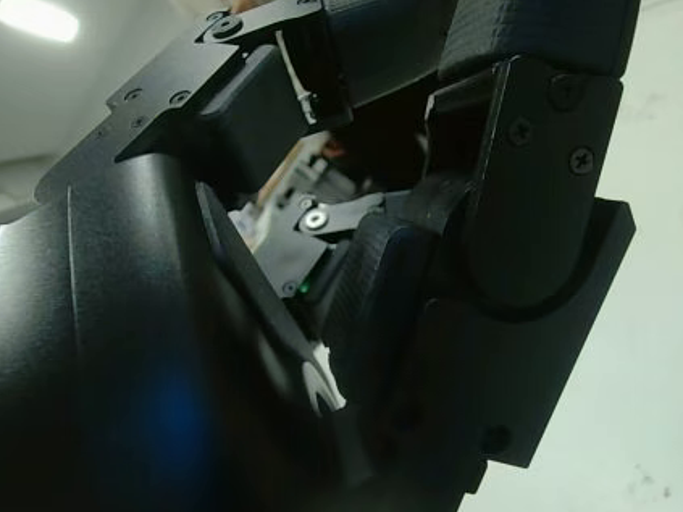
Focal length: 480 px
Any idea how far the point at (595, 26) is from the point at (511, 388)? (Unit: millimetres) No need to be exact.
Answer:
58 millimetres.
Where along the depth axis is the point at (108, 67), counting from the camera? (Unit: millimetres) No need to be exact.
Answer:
3400 millimetres.
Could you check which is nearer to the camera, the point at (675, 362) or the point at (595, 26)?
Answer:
The point at (595, 26).
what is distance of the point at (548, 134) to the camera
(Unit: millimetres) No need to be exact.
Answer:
74 millimetres.
